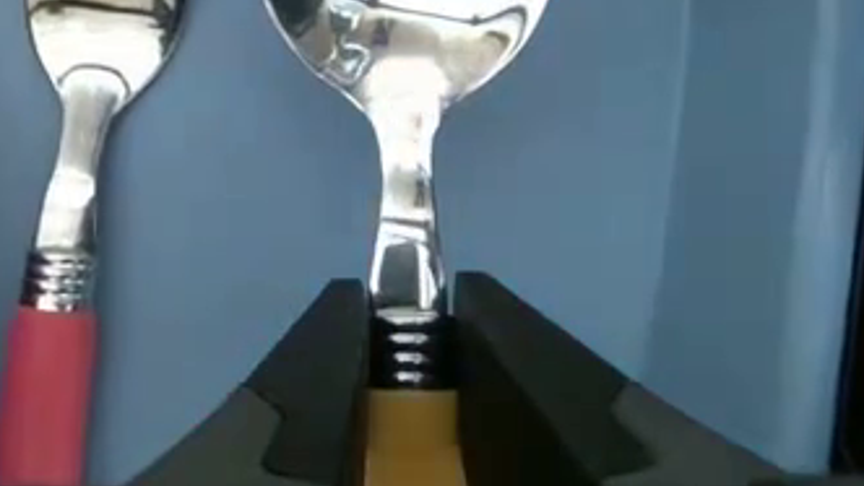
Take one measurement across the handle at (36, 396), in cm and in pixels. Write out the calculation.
Actual span ≈ 1.3 cm
Edge pixels: (3, 393), (88, 402)
Apparent span = √((88 − 3)² + (402 − 393)²) = 85 px
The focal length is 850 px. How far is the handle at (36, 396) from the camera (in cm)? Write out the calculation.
Depth = focal length × actual span ÷ apparent span = 850 × 1.3 ÷ 85 = 13.0 cm
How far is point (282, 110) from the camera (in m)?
0.136
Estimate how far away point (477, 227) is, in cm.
13.7
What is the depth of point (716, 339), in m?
0.130
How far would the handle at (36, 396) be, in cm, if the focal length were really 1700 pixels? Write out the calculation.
Depth = focal length × actual span ÷ apparent span = 1700 × 1.3 ÷ 85 = 26.0 cm
